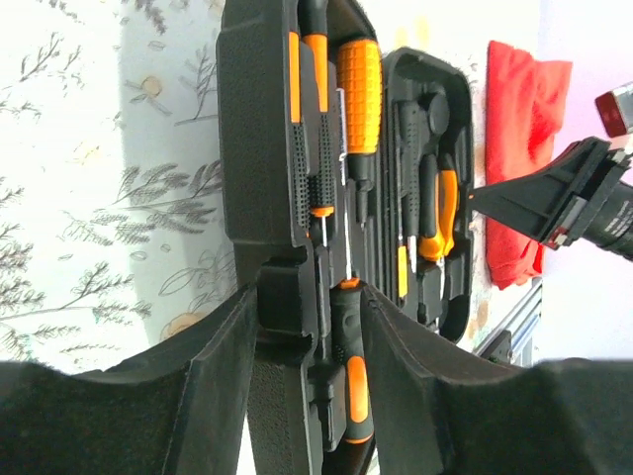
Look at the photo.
the surface at <248, 20> further from lens than the surface at <425, 227>
Reply YES or NO.
NO.
What's the distance to the surface at <243, 39> from the camera position?
13.9 cm.
how far apart the surface at <166, 447> and the surface at <142, 282>
13.0 cm.
Would you say the surface at <448, 113> is behind the surface at <142, 282>, depth-wise, from the camera's view? Reply YES or NO.
YES.
